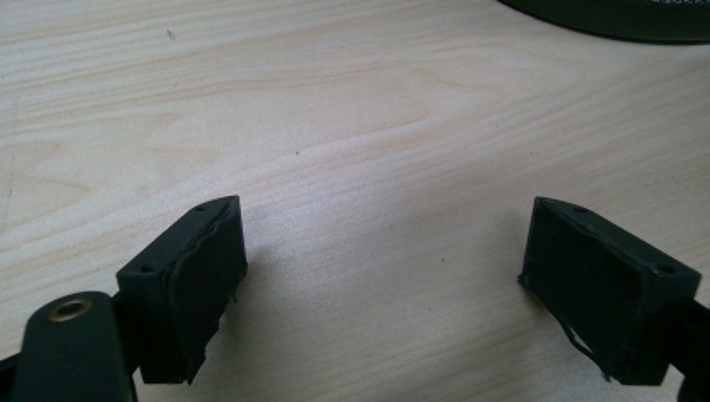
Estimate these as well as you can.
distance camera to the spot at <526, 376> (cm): 9.2
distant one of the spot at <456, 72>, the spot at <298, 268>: spot at <456, 72>
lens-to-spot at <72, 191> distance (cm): 11.8
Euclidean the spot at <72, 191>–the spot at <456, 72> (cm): 14.3
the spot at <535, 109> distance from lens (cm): 13.4
